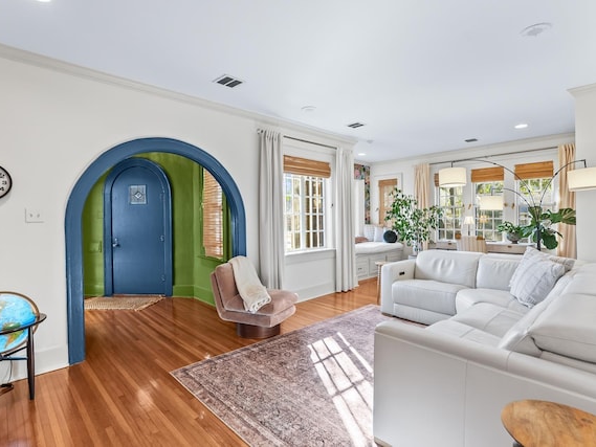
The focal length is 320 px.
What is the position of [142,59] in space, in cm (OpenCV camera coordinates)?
(-136, -145, 287)

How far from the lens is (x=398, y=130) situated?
17.2 feet

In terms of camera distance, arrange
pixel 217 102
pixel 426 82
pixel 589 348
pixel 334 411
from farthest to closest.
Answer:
pixel 217 102
pixel 426 82
pixel 334 411
pixel 589 348

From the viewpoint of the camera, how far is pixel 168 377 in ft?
8.89

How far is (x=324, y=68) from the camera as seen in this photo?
3.01 metres

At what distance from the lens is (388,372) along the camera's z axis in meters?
1.71

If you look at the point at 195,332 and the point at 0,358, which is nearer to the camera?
the point at 0,358

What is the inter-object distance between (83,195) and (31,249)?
0.61m

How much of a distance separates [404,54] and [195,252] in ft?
14.0

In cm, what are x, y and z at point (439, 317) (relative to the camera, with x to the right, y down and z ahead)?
(164, 109, 368)

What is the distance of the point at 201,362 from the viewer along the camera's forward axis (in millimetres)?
2959

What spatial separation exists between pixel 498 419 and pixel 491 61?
9.56ft

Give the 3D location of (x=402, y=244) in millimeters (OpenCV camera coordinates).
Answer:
(2495, 499, 7557)

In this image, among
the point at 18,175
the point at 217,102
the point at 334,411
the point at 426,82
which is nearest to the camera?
the point at 334,411

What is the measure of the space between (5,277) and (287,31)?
302 centimetres

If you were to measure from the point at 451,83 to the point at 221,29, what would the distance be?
2.39 metres

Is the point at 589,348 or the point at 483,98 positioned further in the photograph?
the point at 483,98

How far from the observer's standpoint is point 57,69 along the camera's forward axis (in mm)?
2940

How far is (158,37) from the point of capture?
252 centimetres

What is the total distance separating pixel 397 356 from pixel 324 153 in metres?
4.25

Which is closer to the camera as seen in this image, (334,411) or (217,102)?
(334,411)

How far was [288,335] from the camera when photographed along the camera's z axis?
11.7 ft

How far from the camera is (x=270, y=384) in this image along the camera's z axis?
2.55m
